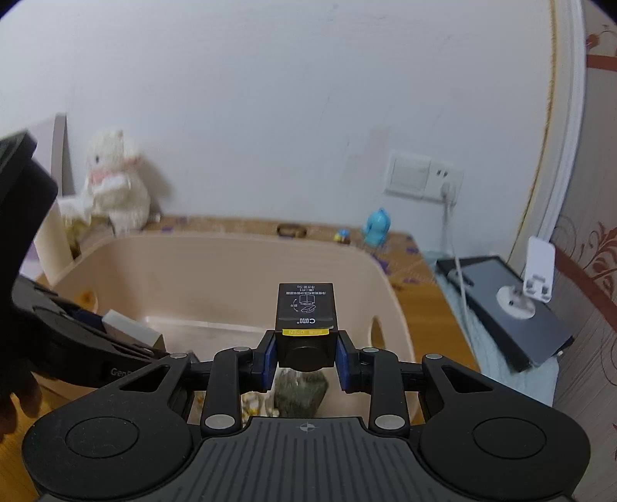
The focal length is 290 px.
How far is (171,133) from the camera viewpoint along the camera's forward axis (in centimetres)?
51.2

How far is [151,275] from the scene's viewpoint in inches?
11.77

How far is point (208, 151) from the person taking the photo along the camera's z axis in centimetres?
53.8

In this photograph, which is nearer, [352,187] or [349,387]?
[349,387]

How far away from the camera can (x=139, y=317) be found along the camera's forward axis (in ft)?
1.042

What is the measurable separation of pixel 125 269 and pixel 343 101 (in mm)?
469

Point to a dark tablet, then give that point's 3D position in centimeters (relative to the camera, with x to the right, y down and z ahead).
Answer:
(508,333), at (36.0, 11.3, 41.9)

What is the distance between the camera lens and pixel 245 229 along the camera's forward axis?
574 mm

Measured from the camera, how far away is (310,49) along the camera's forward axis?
0.424m

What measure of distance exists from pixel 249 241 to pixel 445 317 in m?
0.300

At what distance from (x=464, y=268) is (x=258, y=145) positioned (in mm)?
513

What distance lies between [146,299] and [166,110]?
0.419 metres

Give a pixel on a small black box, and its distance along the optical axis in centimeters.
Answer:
[305,321], 13.4 centimeters

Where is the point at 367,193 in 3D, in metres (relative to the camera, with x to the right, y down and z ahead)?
(0.125, -0.164, 0.586)

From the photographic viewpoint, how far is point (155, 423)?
5.2 cm

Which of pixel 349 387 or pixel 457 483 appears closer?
pixel 457 483

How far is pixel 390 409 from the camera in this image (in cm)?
6.2

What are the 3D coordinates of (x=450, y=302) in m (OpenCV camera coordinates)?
(0.281, 0.062, 0.518)

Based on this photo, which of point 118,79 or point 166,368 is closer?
point 166,368
